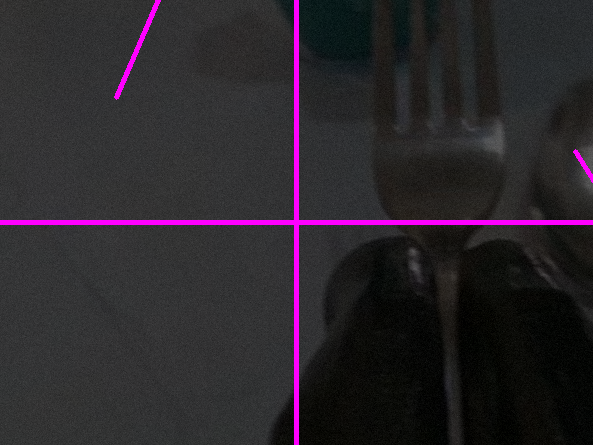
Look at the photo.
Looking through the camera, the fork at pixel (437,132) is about 12 cm away.
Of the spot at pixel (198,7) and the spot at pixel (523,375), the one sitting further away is the spot at pixel (198,7).
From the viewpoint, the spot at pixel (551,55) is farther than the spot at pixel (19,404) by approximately 7 cm.
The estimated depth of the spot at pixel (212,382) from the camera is 14 cm.
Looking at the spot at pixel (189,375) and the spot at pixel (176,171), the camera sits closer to the spot at pixel (189,375).
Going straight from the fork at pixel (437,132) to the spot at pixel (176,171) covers 10 cm.
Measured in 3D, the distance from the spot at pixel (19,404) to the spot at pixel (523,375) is 11 cm.
